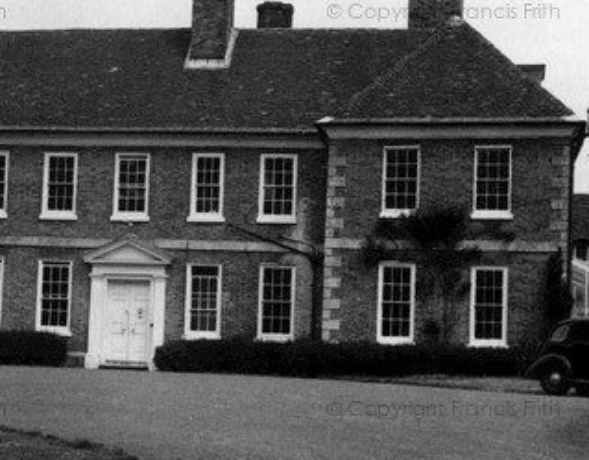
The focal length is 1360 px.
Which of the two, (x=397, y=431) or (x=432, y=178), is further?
(x=432, y=178)

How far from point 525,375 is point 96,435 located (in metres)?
12.5

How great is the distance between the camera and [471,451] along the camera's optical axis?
1551 cm

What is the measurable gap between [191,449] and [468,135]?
61.5 feet

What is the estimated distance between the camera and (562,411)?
20783 millimetres

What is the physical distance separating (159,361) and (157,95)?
7.15 metres

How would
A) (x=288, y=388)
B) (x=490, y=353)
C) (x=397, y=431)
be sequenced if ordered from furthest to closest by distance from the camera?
(x=490, y=353) > (x=288, y=388) > (x=397, y=431)

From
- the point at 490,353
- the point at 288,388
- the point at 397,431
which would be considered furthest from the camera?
the point at 490,353

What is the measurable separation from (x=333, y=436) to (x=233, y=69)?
20192 millimetres

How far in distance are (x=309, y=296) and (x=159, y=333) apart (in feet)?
12.4

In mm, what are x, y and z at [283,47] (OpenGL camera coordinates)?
(-294, 4877, -36357)

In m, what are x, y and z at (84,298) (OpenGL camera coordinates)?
(-5.24, -1.70, -33.72)

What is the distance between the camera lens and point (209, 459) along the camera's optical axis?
14014mm

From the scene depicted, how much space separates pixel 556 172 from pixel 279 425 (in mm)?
15781

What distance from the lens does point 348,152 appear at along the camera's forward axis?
32737 millimetres

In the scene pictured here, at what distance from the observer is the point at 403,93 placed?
3296cm

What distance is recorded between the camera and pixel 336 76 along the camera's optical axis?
35.3 metres

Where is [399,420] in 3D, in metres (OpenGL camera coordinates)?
(1.46, -2.65, -19.22)

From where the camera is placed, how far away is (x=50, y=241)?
33.9 metres

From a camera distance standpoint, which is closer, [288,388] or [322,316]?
[288,388]

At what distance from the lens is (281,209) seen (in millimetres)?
33559

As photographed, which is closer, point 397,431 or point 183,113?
point 397,431

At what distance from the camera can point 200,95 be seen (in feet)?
114
